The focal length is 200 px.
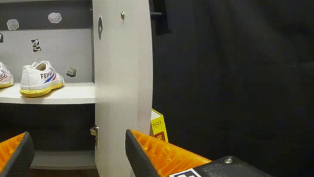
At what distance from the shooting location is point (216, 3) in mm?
1038

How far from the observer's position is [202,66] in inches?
45.69

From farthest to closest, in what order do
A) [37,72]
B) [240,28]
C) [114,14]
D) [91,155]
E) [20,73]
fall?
[240,28]
[20,73]
[91,155]
[37,72]
[114,14]

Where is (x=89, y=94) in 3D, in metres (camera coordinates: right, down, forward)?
(-0.163, 0.019, 0.446)

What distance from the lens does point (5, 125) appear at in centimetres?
49.2

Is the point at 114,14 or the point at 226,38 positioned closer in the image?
the point at 114,14

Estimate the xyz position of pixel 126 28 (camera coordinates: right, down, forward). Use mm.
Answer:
(-28, -66, 180)

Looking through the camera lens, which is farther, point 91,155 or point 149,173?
point 91,155

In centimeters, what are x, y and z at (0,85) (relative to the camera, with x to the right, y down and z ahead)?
(-39.6, 1.4, 37.7)

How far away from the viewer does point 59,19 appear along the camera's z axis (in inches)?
22.32

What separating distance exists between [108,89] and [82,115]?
1.348 ft

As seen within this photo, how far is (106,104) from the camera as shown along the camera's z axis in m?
0.290

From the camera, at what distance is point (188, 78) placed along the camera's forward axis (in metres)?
1.115

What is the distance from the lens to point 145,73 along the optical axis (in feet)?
0.548

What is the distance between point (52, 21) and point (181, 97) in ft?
2.700

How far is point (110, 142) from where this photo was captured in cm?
27.5

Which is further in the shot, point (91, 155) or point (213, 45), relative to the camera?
point (213, 45)

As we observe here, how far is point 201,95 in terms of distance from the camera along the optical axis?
3.855ft

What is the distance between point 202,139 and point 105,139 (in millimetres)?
1010

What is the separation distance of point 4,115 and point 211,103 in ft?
3.511

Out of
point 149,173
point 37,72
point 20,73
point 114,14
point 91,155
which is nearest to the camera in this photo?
point 149,173

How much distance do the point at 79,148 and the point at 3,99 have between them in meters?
0.245

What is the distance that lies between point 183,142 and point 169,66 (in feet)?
1.862
